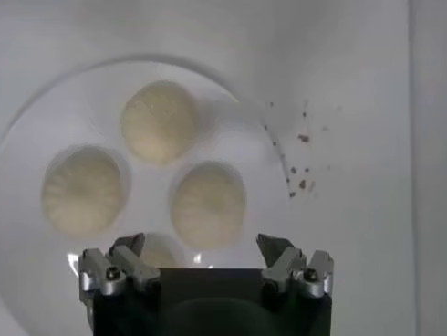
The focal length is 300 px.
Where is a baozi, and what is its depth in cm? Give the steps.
Location: (208, 203)
Edge pixels: (208, 162), (208, 249)
Span in pixels = 249 − 162 = 87 px
Real span ≈ 9.5 cm
Distance from the camera = focal length × real span ÷ span in pixels = 300 × 9.5 ÷ 87 = 32.8 cm
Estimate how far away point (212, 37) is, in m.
0.34
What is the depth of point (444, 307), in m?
0.35
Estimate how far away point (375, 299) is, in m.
0.35
